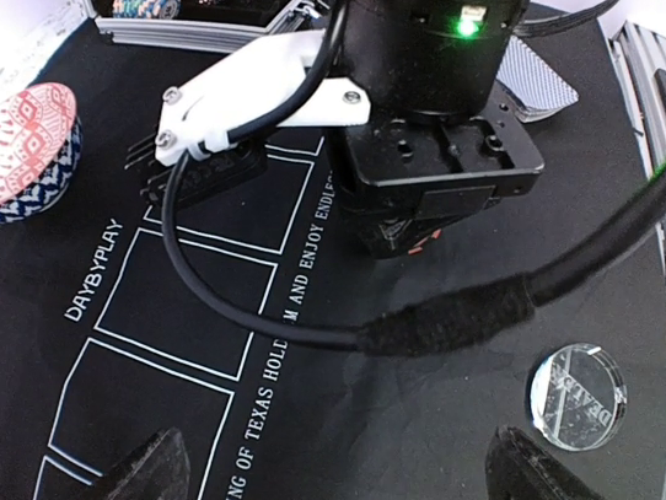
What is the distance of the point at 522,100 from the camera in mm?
271

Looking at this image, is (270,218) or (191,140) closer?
(191,140)

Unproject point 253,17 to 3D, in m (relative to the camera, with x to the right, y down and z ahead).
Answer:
(-0.073, -0.212, 0.339)

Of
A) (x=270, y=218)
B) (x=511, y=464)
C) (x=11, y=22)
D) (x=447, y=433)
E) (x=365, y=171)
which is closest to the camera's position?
(x=511, y=464)

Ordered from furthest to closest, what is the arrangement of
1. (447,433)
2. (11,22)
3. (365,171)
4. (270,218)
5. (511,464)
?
(11,22)
(270,218)
(447,433)
(365,171)
(511,464)

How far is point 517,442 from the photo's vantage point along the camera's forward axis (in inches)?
3.19

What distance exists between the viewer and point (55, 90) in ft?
0.82

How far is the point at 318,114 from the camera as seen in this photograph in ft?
0.40

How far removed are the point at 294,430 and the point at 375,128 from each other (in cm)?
14.8

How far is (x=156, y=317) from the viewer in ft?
0.73

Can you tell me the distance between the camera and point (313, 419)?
19.8cm

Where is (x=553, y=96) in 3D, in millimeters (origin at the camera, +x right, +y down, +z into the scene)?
(170, -118, 278)

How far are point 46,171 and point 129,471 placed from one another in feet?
0.71

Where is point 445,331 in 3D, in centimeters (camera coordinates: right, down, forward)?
(2.0, 1.5, 7.3)

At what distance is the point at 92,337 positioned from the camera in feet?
0.71

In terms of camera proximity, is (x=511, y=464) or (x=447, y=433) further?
(x=447, y=433)

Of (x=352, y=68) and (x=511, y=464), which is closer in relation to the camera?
(x=511, y=464)

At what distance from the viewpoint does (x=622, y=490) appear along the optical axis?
16.7cm

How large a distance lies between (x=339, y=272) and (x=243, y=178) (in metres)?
0.10

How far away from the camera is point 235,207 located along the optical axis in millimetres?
258

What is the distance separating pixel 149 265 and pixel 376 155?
0.17m

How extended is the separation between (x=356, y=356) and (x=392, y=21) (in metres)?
0.16

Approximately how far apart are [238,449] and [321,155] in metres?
0.19
